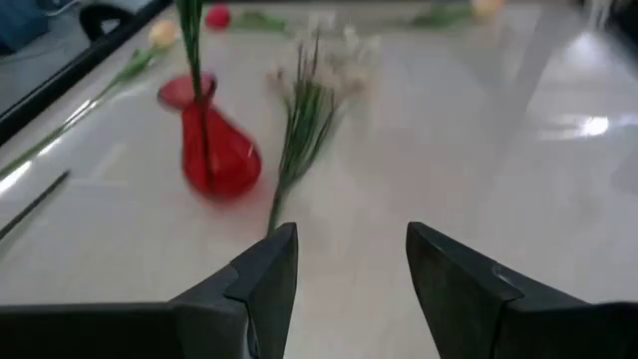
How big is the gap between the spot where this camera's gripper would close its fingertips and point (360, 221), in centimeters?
15.7

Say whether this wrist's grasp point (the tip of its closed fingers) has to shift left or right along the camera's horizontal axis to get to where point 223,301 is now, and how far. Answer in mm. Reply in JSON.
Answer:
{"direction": "left", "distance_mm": 28}

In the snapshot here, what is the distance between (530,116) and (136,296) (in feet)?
1.303

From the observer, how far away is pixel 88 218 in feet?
0.955

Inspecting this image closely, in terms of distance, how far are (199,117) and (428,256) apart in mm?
200

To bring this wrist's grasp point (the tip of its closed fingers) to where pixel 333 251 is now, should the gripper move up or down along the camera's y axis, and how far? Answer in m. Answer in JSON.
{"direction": "down", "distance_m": 0.034}

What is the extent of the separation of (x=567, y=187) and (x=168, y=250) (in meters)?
0.335

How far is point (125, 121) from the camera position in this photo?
1.279 feet

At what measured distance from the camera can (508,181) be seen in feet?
0.912

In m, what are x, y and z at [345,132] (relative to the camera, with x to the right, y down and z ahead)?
(0.024, -0.053, 0.339)

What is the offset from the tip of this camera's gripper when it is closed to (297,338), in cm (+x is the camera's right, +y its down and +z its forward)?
(-2.6, 8.2, 9.9)

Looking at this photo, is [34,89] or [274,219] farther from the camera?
[34,89]

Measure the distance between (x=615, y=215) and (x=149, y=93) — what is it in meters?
0.514

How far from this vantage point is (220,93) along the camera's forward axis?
0.411 m

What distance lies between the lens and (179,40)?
1.739 ft

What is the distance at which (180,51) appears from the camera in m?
0.505

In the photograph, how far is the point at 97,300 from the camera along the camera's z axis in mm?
237

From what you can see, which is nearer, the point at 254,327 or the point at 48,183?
the point at 254,327

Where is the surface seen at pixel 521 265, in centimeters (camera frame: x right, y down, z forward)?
(14.3, 5.9, 22.9)

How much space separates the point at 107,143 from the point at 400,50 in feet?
1.264

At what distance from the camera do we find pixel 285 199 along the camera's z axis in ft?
0.939

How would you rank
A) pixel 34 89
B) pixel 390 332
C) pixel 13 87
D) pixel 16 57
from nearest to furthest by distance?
pixel 390 332 → pixel 34 89 → pixel 13 87 → pixel 16 57

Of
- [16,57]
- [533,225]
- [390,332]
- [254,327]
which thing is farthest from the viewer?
[16,57]

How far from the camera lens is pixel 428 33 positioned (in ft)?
1.533

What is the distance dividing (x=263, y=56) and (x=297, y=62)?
96 mm

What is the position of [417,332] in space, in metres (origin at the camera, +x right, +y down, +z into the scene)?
(0.061, 0.096, 0.205)

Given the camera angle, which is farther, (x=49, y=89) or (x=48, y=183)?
(x=49, y=89)
